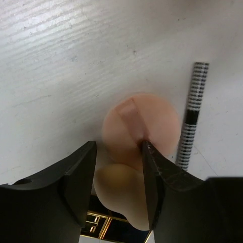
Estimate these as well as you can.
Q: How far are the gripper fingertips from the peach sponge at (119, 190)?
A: My estimate: 3.3 cm.
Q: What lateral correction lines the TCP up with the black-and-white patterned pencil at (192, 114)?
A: Best guess: 5.8 cm to the right.
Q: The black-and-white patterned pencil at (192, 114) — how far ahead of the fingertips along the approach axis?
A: Close to 2.2 cm.
